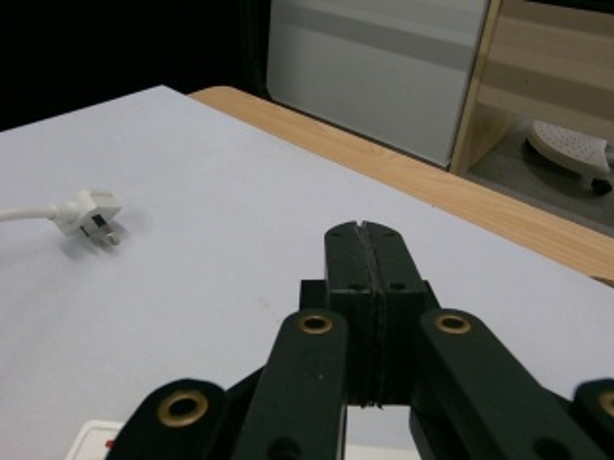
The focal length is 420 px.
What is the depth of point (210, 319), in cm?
25.6
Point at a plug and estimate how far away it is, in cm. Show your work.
Location: (85, 213)
Endpoints: (56, 214), (112, 217)
Size in pixels = sqrt((112 - 56)^2 + (217 - 214)^2) = 56 px
Real size ≈ 3.7 cm
Distance from the camera = focal length * real size / size in pixels = 420 * 3.7 / 56 = 27.8 cm
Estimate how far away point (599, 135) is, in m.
1.203
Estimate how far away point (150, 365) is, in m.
0.229
